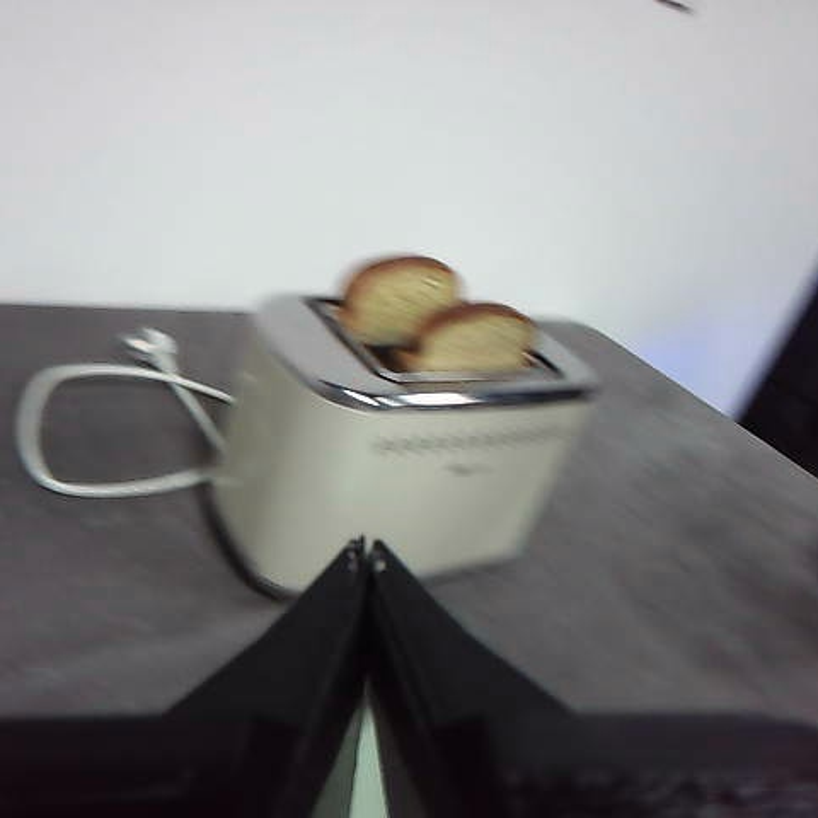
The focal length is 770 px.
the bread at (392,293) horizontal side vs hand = Right
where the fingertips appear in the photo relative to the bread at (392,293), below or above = Below
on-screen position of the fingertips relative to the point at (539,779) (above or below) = Above
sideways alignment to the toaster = Right 0.048 meters
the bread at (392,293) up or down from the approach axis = Down
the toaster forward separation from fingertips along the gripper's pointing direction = 0.347 meters
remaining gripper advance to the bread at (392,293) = 0.425 meters
